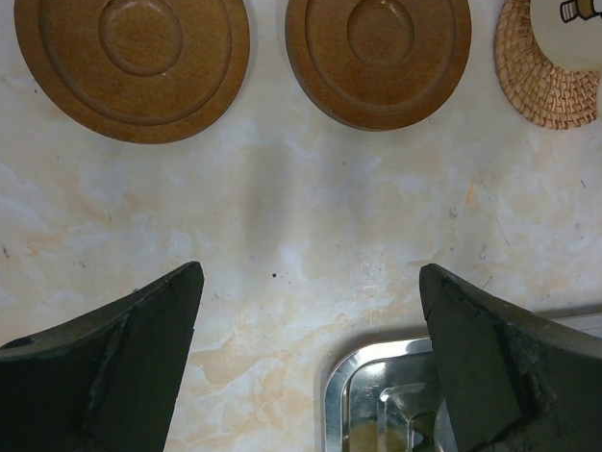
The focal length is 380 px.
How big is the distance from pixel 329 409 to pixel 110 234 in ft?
0.566

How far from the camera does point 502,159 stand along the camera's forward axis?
0.246 meters

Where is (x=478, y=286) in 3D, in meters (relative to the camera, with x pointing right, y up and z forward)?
(0.124, -0.042, 0.259)

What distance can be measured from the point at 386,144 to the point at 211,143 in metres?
0.105

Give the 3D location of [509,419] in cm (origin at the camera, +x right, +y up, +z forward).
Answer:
(4.6, -4.3, 8.2)

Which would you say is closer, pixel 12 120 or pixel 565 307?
pixel 12 120

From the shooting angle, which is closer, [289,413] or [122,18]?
[122,18]

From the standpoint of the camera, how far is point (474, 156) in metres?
0.242

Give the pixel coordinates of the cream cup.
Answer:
[573, 23]

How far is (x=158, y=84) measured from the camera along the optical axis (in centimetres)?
19.5

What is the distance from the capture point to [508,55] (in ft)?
0.756

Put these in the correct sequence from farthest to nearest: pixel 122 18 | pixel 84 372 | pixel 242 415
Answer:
pixel 242 415, pixel 122 18, pixel 84 372

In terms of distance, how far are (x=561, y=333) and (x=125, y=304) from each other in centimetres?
10.6

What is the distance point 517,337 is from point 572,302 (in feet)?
0.843

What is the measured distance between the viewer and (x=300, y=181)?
0.736ft

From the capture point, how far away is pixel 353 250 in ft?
0.780

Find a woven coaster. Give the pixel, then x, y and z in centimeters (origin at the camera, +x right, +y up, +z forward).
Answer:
[549, 76], at (16.2, 9.8, 23.9)

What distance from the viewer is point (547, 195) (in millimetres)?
258

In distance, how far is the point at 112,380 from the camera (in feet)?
0.278
